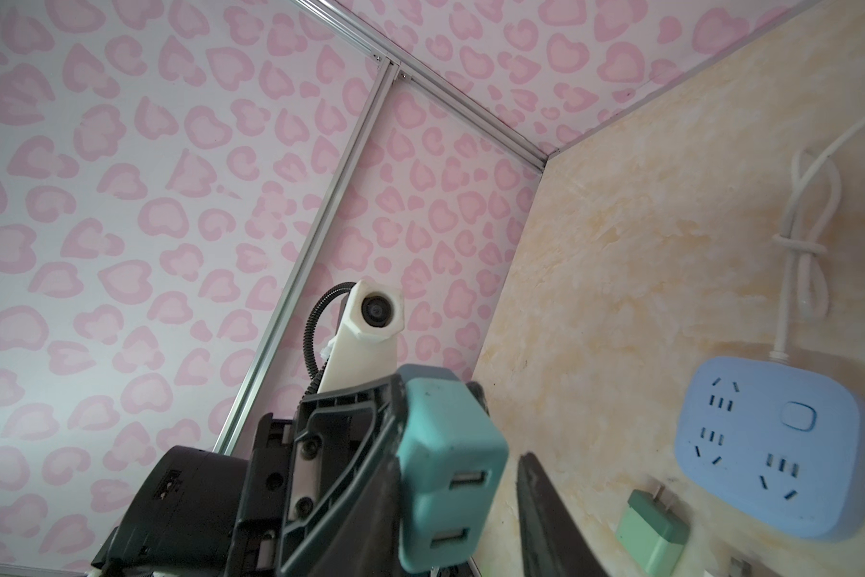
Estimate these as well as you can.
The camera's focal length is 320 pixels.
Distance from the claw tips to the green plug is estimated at 26.7cm.
